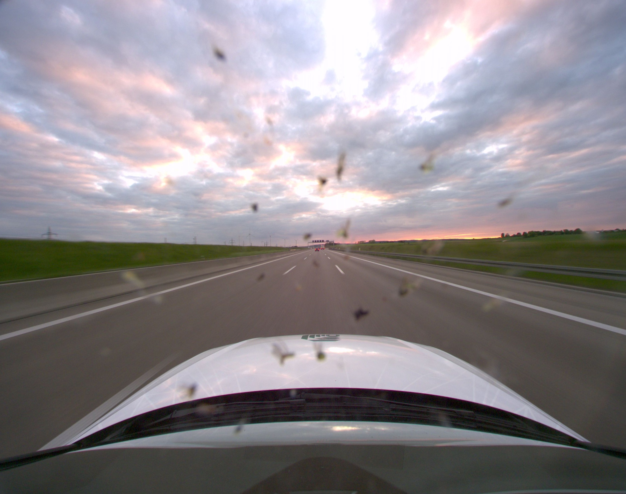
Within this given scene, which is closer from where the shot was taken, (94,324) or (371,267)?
(94,324)

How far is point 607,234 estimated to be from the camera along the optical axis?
1049cm

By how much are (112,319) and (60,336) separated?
953 millimetres

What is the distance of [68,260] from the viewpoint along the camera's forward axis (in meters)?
27.5

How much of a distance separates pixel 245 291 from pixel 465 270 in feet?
41.3

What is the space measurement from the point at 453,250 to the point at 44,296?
24.2 m

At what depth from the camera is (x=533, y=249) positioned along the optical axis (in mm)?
13441

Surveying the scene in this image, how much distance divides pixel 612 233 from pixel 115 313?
1841cm

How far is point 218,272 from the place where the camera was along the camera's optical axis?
1494cm

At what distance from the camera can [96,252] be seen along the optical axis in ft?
106

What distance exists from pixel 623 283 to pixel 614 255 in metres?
3.42

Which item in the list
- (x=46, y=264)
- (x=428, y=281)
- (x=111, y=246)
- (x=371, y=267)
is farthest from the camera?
(x=111, y=246)

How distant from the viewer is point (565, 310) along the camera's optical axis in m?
5.32

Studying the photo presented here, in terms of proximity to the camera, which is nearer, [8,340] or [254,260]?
[8,340]

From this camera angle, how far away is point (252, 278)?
11.6 meters

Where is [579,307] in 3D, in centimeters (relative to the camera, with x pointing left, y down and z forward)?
(-619, 145, 553)

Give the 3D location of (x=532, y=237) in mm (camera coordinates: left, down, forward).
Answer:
(-12531, -474, 13634)

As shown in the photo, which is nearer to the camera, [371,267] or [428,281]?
[428,281]

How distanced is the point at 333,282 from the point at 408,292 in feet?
11.3

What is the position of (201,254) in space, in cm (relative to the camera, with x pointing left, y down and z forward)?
(2853, 205, 5757)

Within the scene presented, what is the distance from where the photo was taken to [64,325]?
4800 mm

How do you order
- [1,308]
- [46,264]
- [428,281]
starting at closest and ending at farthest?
[1,308], [428,281], [46,264]

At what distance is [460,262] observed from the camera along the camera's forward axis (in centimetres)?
1497
